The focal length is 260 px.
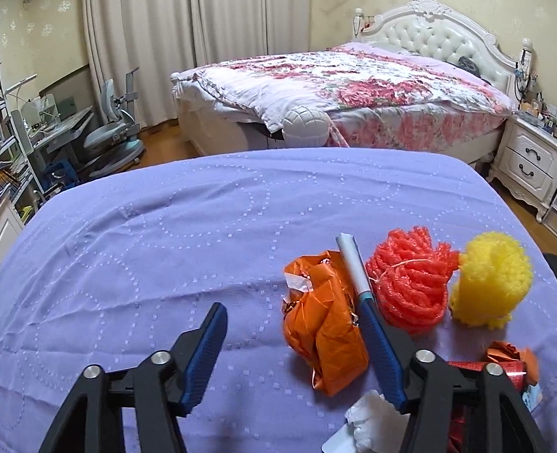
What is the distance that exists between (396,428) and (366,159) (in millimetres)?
290

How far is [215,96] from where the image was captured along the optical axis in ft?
2.584

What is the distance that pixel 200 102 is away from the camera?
1000mm

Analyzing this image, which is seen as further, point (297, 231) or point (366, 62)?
point (366, 62)

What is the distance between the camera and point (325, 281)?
119mm

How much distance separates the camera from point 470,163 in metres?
1.067

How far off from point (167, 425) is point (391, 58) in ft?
7.256

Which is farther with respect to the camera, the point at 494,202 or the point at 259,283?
the point at 494,202

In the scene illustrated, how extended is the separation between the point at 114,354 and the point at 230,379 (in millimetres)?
90

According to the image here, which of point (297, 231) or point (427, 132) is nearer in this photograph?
point (297, 231)

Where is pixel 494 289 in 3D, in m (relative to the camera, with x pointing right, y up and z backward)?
(0.116, -0.032, -0.098)

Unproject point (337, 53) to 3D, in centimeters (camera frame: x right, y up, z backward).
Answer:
(46.4, 145.4, -173.0)

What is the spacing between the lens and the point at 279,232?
0.214 meters

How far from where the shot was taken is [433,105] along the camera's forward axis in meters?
0.669

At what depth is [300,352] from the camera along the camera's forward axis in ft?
0.389

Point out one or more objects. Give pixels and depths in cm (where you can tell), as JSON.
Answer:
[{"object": "white crumpled tissue", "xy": [372, 422], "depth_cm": 8.5}, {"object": "lilac cloth", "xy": [164, 255], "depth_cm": 20.4}, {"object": "orange crumpled wrapper", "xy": [327, 325], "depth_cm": 11.0}, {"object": "orange-red foam net", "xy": [410, 279]}, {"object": "yellow foam fruit net", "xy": [492, 279]}, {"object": "red cylindrical wrapper", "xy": [514, 373]}]

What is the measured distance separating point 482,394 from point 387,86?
802 mm

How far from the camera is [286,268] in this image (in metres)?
0.149
